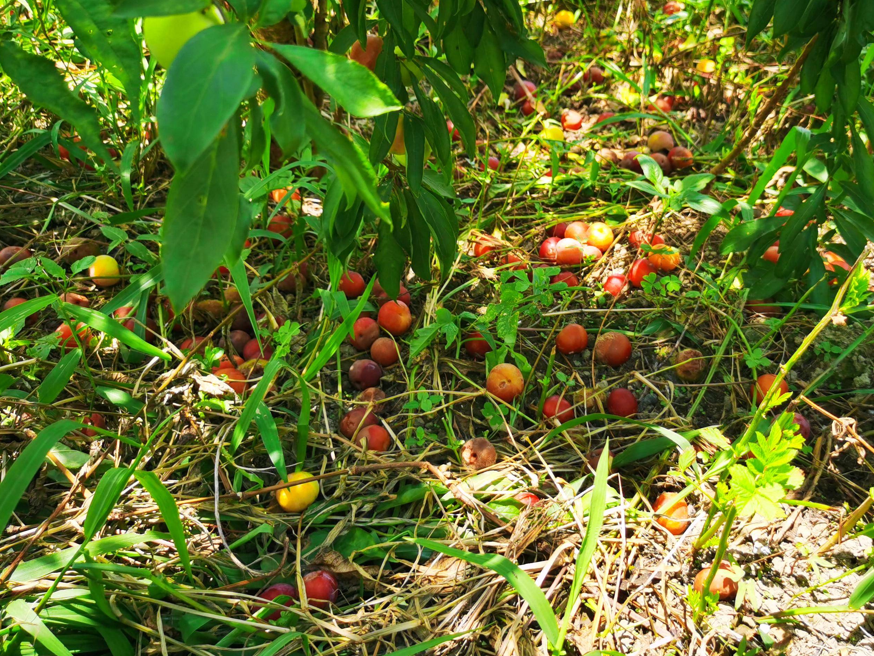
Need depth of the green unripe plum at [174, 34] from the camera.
570 millimeters

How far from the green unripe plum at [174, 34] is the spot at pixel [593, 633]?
478 millimeters

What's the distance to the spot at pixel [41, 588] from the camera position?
764 millimeters

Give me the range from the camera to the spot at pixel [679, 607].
804 millimeters

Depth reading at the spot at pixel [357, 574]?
824 millimeters

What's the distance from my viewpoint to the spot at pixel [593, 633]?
778 millimeters

